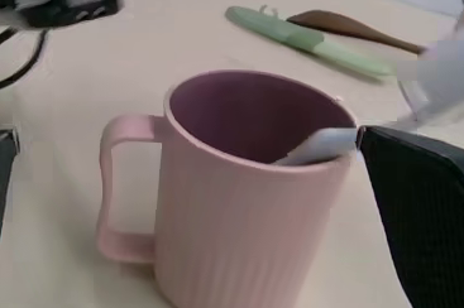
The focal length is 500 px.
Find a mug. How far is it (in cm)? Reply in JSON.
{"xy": [244, 198], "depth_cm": 18.4}
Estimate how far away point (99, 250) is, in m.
0.254
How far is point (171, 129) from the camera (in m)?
0.193
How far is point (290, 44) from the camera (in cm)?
52.3
